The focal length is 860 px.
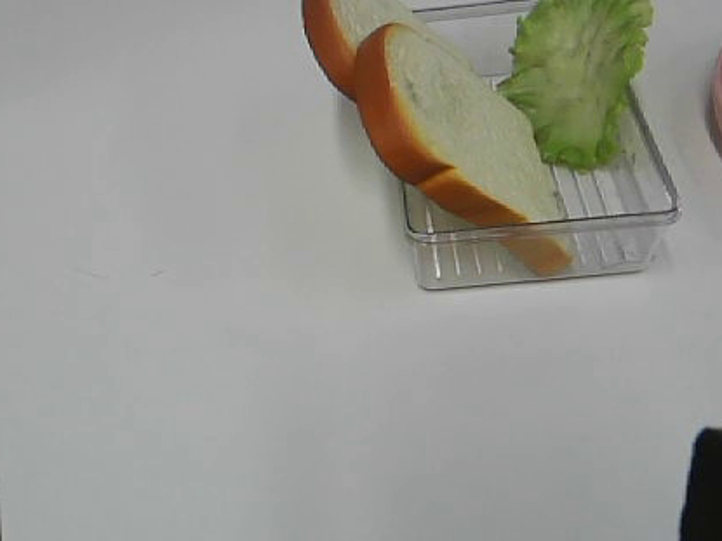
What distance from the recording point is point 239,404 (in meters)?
0.411

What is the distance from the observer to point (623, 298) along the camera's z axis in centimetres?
44.2

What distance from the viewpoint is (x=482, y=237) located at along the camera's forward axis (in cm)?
41.7

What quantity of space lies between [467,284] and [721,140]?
7.39 inches

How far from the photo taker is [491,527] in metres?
0.365

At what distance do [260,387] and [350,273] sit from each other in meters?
0.083

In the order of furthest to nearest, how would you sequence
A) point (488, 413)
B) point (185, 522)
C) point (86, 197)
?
1. point (86, 197)
2. point (488, 413)
3. point (185, 522)

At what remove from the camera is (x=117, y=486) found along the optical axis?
0.386m

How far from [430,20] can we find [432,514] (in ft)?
0.992

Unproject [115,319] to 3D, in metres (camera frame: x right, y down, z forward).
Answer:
(-0.129, 0.026, 0.449)

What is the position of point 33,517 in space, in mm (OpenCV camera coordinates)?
(-144, 109, 379)

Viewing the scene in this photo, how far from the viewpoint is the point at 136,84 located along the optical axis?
1.889ft

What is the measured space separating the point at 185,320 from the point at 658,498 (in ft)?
0.791

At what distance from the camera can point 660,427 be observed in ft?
1.289

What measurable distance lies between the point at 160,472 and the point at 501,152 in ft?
0.762

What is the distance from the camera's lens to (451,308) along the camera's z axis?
443mm

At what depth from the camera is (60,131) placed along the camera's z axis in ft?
1.799

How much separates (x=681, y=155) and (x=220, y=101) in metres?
0.287

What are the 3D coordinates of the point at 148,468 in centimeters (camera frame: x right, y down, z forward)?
(-9.7, 9.1, 39.1)

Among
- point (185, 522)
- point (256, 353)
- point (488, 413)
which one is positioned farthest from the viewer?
point (256, 353)

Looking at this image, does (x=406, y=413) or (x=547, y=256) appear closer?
(x=406, y=413)

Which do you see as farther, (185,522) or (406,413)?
(406,413)
